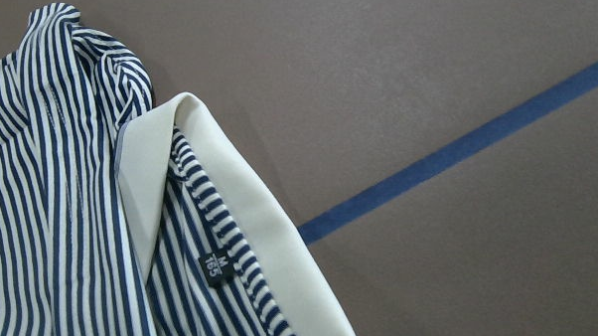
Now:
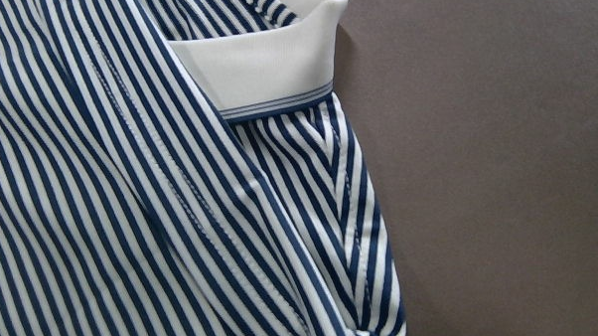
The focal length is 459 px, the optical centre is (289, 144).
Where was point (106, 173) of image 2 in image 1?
out of view
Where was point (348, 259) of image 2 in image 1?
out of view
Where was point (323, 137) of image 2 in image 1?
out of view
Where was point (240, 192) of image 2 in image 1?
out of view
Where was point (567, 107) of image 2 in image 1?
out of view
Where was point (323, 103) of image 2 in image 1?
out of view
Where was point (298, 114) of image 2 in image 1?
out of view
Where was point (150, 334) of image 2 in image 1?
out of view
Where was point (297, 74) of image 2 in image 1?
out of view
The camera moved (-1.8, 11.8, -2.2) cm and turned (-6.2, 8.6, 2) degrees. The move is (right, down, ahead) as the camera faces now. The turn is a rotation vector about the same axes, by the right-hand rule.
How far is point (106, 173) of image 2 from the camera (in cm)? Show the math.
Match in image 1: out of view, so can't triangulate
Estimated depth ≈ 19.7 cm
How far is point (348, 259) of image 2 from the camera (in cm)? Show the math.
Match in image 1: out of view, so can't triangulate
Estimated depth ≈ 16.9 cm
